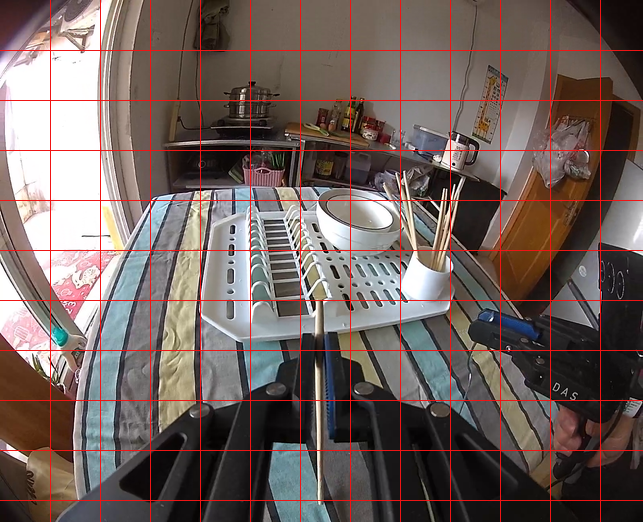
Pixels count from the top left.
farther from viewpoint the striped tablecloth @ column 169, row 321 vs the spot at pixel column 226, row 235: The spot at pixel column 226, row 235
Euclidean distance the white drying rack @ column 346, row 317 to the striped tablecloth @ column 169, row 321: 23.2 centimeters
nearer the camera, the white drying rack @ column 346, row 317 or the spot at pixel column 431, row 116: The white drying rack @ column 346, row 317
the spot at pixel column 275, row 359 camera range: 26.7 centimeters
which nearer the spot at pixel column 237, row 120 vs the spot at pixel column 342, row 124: The spot at pixel column 237, row 120
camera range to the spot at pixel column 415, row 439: 6.3 centimeters
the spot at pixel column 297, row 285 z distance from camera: 35.5 centimeters
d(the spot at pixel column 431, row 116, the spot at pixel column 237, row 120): 132.0 centimeters
